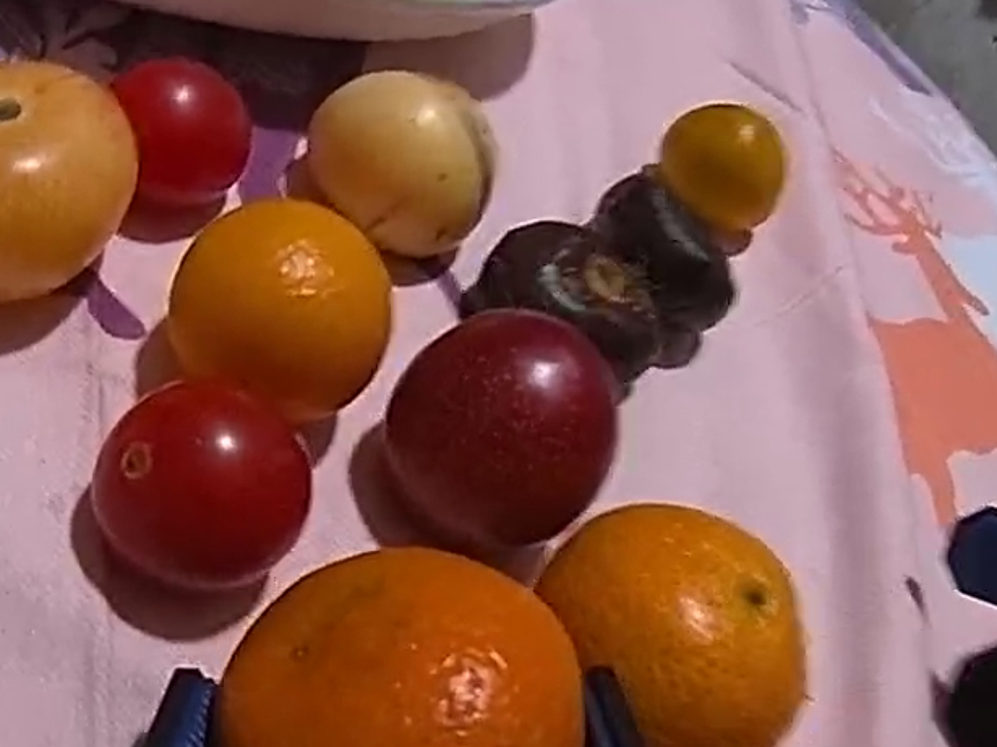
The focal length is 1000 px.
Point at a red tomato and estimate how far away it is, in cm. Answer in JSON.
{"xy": [201, 491], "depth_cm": 12.5}
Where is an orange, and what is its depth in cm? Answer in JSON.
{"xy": [399, 712], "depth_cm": 9.7}
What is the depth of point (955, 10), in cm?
139.1
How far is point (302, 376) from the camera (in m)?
0.147
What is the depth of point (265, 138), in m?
0.212
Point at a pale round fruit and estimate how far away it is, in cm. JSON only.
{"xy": [399, 148], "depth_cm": 18.8}
